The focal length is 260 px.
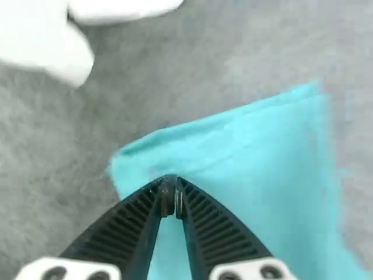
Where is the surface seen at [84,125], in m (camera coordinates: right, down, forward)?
(-0.069, -0.010, 0.182)

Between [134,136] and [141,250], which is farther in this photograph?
[134,136]

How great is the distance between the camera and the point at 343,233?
211mm

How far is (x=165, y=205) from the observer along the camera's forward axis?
0.119 metres

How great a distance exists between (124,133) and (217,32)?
0.315 feet

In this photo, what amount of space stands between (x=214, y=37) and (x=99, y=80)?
0.276ft

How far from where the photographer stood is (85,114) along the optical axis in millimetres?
181

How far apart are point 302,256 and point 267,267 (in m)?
0.142

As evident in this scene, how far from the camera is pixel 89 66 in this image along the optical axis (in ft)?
0.493

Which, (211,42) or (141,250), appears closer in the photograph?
(141,250)

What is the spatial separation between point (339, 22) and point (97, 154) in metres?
0.199

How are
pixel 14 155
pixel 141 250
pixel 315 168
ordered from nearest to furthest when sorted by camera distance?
1. pixel 141 250
2. pixel 14 155
3. pixel 315 168

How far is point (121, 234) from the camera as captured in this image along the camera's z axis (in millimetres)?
92

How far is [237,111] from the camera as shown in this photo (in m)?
0.190

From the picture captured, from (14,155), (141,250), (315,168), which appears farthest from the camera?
(315,168)

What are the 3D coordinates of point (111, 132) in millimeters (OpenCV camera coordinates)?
(-52, -6, 184)

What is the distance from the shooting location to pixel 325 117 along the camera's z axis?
19.9cm

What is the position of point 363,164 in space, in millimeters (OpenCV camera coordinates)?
(141, 20, 207)

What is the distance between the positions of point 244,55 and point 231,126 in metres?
0.052

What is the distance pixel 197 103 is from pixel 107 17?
0.079 metres

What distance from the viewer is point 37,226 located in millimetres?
186

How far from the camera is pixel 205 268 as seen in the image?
0.255ft
